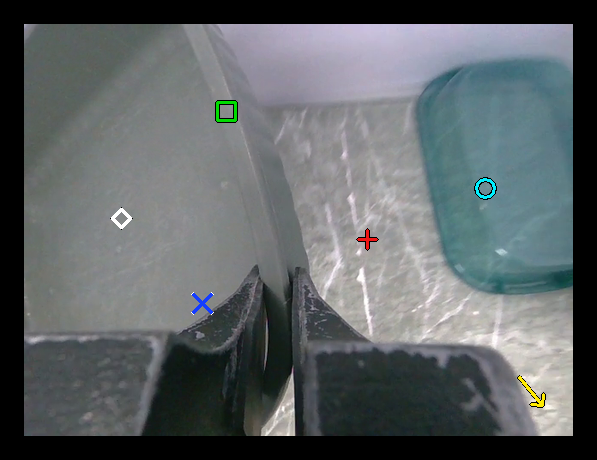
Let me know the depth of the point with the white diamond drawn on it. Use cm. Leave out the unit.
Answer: 22
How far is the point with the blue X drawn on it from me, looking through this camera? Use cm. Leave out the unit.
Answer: 18
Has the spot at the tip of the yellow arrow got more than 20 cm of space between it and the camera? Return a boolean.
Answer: true
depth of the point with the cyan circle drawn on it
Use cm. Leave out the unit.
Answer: 54
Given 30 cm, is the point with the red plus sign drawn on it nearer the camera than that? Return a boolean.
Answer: false
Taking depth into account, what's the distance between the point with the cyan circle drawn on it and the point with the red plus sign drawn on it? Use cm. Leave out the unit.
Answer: 21
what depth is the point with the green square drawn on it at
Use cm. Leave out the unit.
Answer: 12
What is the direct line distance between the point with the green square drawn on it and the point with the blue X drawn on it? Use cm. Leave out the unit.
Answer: 10
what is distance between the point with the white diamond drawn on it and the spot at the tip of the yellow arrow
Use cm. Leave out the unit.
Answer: 59
